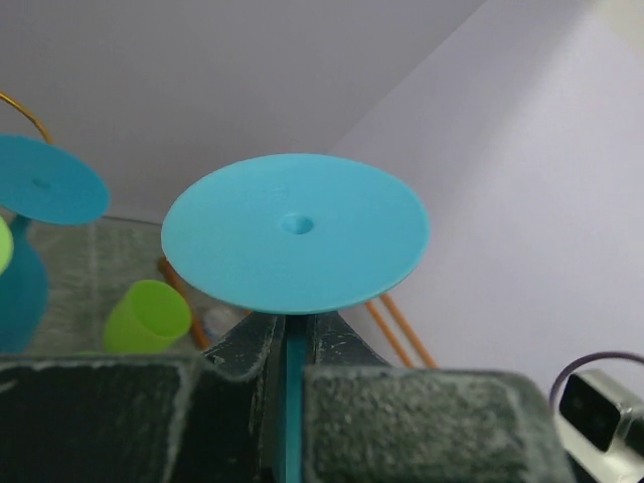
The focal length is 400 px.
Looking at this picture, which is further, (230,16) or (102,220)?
(102,220)

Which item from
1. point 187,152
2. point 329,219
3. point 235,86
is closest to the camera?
point 329,219

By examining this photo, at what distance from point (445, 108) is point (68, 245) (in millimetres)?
738

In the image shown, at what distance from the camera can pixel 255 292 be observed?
3.49 inches

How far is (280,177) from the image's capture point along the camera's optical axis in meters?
0.128

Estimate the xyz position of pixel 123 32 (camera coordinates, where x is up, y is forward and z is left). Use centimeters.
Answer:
(26.5, 48.8, 24.8)

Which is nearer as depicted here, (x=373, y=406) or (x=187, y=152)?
(x=373, y=406)

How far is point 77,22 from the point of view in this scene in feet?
1.492

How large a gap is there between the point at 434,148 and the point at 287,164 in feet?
2.404

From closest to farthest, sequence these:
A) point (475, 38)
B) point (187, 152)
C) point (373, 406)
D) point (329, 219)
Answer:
1. point (373, 406)
2. point (329, 219)
3. point (187, 152)
4. point (475, 38)

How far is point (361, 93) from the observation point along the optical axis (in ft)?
2.646

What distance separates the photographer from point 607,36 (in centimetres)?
68.6

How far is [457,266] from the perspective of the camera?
2.523 feet

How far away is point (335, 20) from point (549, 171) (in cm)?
46.2

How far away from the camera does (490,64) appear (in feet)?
2.515

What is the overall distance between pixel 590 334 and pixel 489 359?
0.561 feet

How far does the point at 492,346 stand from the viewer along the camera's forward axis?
73.1 centimetres

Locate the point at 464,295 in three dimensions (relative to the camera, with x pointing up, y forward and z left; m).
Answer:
(-0.099, 0.759, -0.277)

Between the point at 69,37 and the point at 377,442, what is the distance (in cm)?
59.1

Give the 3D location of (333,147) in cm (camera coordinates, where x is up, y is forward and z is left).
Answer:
(22.3, 91.0, -2.9)

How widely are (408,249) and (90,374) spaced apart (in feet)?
0.264

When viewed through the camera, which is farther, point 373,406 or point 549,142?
point 549,142

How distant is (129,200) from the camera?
731 mm
